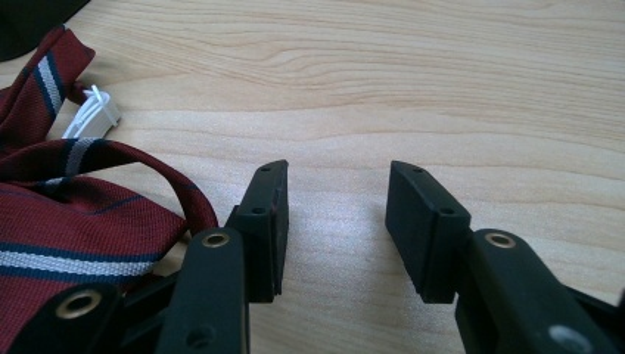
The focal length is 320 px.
Estimate depth: the spot at (213, 15).
(1) 314 mm
(2) 169 mm
(2)
Estimate depth: the spot at (594, 99).
(1) 142 mm
(2) 85 mm
(1)
Estimate depth: the spot at (606, 49).
(1) 330 mm
(2) 158 mm
(2)
Estimate depth: the spot at (167, 36).
(1) 239 mm
(2) 357 mm
(3) 160 mm
(3)
Estimate depth: the spot at (24, 126).
(1) 63 mm
(2) 110 mm
(3) 36 mm
(2)
Estimate depth: the spot at (332, 207).
(1) 79 mm
(2) 54 mm
(3) 114 mm
(3)
